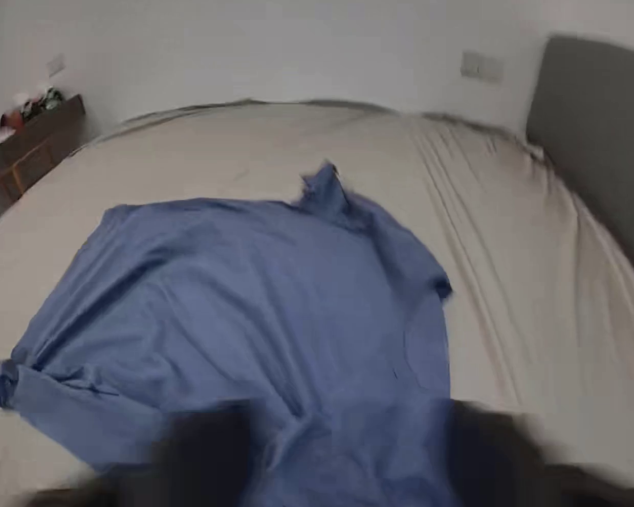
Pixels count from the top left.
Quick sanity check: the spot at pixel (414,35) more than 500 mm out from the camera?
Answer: yes
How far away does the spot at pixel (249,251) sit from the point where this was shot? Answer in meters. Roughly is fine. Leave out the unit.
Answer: 0.45
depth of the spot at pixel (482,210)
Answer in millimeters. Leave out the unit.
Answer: 549
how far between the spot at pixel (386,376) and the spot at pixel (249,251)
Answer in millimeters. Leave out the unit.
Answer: 274
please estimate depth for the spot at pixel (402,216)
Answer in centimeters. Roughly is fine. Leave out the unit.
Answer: 52
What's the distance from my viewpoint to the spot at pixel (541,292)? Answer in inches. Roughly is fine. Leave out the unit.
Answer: 15
